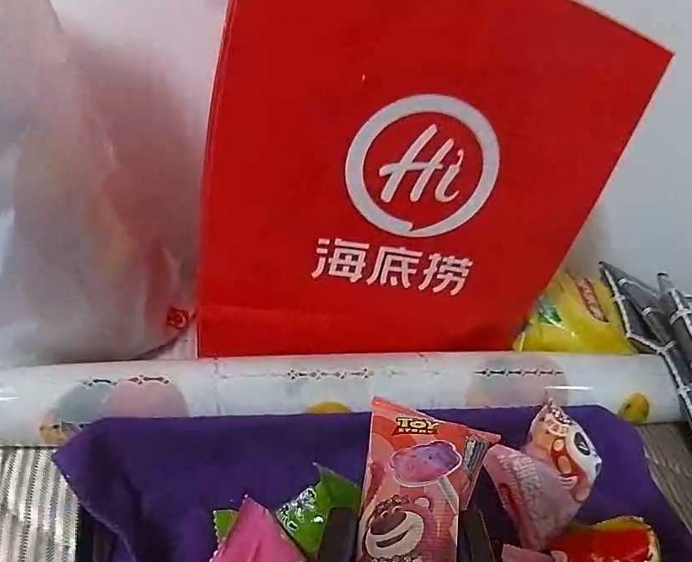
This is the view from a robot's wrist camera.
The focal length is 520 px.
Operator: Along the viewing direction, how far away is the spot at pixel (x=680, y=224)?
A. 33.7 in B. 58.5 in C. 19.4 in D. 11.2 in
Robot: C
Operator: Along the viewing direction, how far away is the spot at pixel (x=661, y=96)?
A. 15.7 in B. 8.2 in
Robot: A
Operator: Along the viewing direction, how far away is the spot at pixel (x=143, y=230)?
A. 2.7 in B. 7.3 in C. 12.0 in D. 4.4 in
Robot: C
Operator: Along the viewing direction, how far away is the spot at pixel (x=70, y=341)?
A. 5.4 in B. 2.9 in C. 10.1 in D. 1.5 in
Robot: C
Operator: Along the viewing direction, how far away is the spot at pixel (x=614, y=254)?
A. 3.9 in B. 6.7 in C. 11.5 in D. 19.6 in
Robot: D
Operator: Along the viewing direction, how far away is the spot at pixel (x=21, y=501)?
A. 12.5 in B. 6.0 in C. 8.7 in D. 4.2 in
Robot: C
